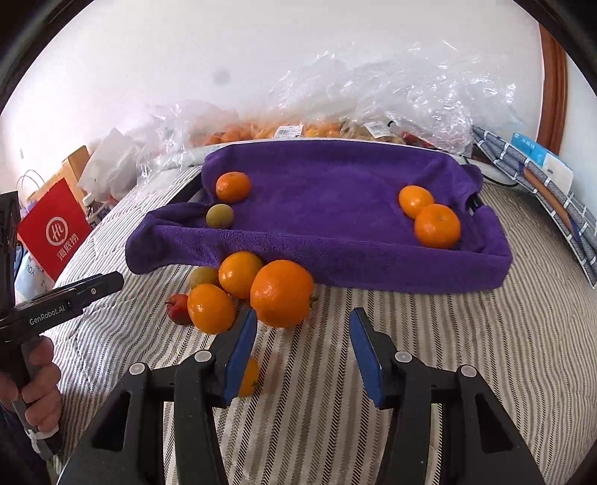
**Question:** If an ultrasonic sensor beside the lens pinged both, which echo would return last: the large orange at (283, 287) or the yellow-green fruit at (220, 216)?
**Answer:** the yellow-green fruit

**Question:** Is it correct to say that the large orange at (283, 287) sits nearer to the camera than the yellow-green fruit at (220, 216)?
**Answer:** yes

